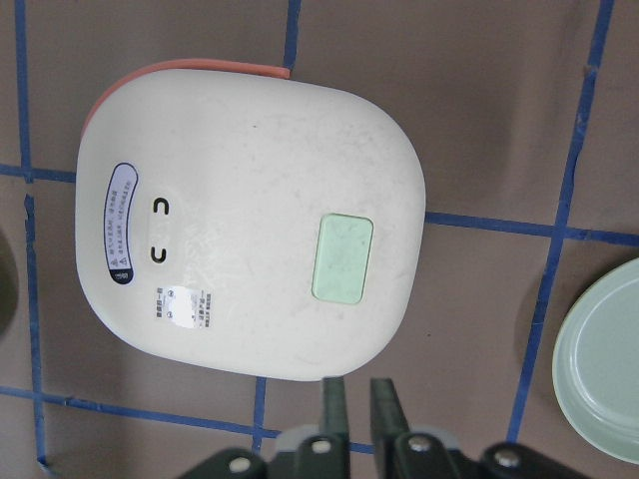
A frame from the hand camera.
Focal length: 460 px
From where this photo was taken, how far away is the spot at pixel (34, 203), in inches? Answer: 17.4
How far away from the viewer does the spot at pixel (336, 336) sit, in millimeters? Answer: 236
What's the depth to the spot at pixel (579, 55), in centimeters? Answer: 35.6
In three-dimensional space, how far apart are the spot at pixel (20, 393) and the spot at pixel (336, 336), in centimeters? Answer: 43.5
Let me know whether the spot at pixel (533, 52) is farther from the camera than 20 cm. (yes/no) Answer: yes
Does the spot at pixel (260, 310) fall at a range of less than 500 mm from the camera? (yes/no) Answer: yes
